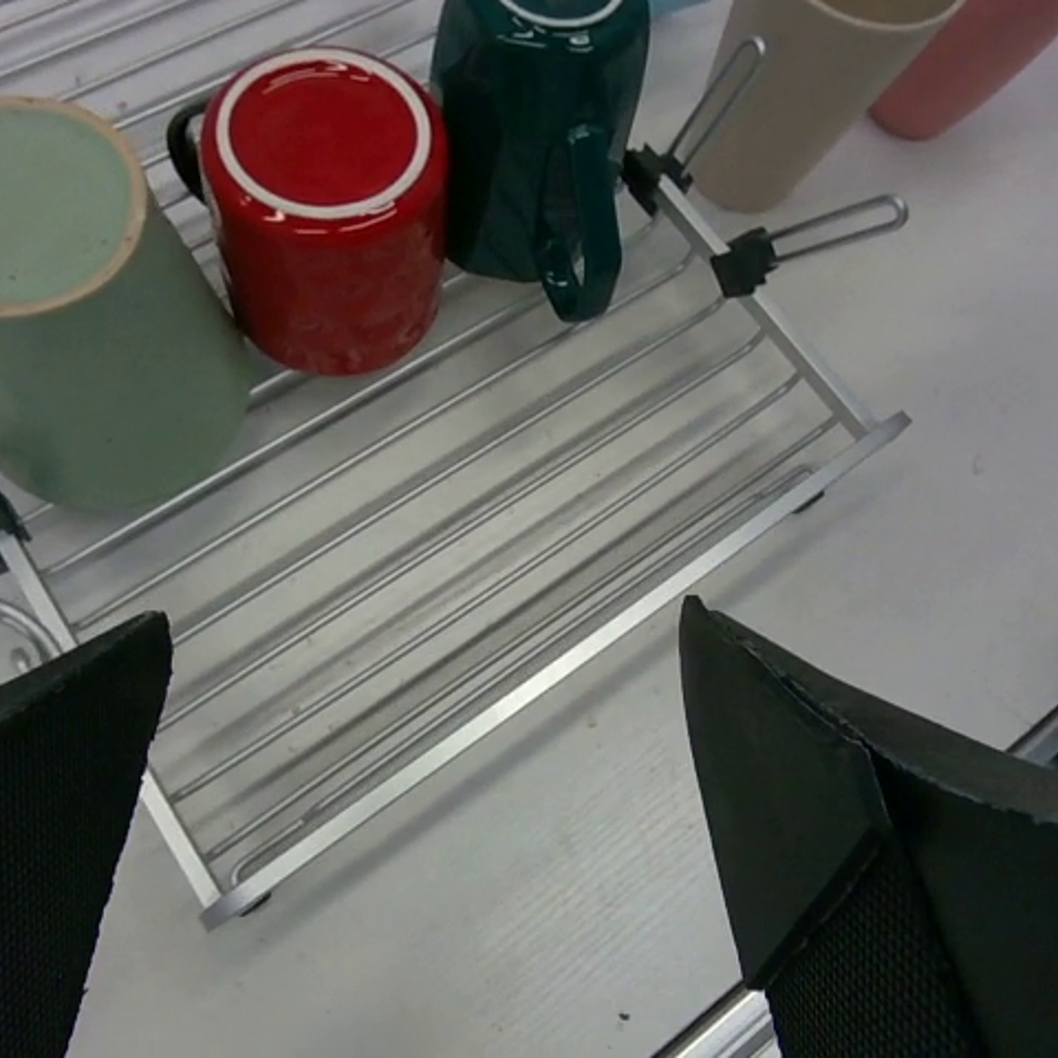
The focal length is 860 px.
Prompt: If this photo were rotated 90 degrees counterclockwise, would the teal cup located at x=536, y=78 end up below or above the red cup located at x=316, y=159?
Response: above

Prompt: If the image is read out row by row starting from the top, is the teal cup located at x=536, y=78 reached before the mint green cup located at x=87, y=342?
Response: yes

Prompt: From the camera's view, which of left or right makes the statement 'the mint green cup located at x=87, y=342 lies to the ___ of the teal cup located at x=536, y=78' true?
Response: left

Prompt: If the arm carries something sideways from the beige cup located at x=836, y=54 to the mint green cup located at x=87, y=342, which direction does it move across the picture, right or left?
Response: left

Prompt: Is a small leftward camera yaw a good way to centre the beige cup located at x=836, y=54?
Response: no

